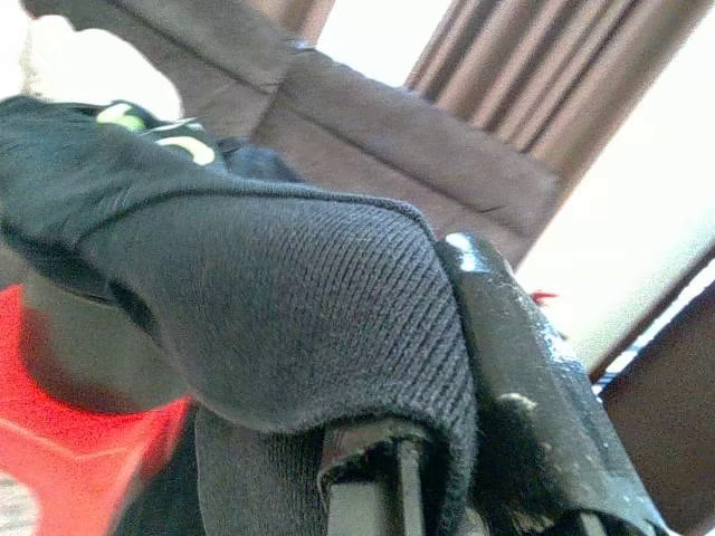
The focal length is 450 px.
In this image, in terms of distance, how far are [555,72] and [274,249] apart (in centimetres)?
136.2

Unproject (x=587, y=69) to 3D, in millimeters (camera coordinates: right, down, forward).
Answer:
(613, -519, 1230)

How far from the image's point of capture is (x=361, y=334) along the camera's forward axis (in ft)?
0.193

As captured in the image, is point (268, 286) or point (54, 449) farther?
point (54, 449)

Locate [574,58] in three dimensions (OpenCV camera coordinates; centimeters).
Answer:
(56.5, -53.4, 119.8)

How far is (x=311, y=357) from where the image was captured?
2.43 inches

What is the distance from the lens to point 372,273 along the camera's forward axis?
0.208 feet

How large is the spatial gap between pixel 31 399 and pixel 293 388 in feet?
1.917

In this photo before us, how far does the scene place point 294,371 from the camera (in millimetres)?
63

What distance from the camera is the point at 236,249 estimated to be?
8.0 centimetres

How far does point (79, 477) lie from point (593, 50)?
4.609 feet

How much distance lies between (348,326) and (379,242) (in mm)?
14

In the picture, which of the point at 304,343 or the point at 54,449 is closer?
the point at 304,343

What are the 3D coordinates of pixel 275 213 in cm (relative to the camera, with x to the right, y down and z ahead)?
(-1.5, -0.8, 8.0)

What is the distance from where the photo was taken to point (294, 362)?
0.064 metres

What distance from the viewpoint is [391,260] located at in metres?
0.064

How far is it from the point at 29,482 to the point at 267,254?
0.598 meters

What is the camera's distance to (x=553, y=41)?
3.928 ft

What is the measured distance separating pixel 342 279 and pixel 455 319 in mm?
16

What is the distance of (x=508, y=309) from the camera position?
61mm
